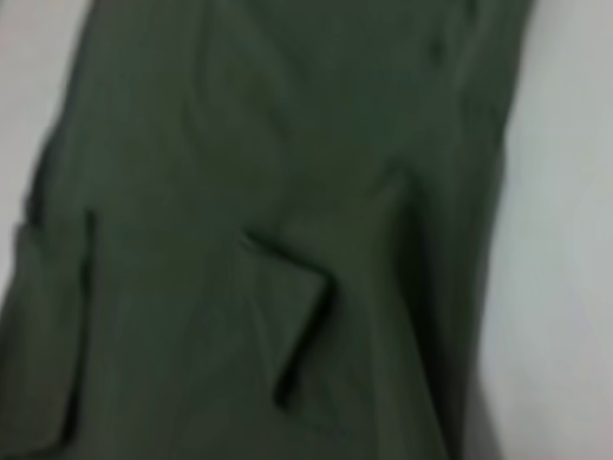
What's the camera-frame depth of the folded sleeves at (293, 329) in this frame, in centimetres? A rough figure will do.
Somewhere near 32 cm.

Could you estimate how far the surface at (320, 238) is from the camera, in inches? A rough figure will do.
I'd say 13 in.

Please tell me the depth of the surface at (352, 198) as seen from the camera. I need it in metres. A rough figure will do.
The depth is 0.33 m.

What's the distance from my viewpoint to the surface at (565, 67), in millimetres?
Estimated at 279 mm.

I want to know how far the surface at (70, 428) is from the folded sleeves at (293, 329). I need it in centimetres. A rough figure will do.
Estimated: 20 cm.

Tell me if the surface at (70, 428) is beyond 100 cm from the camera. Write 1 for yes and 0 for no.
0

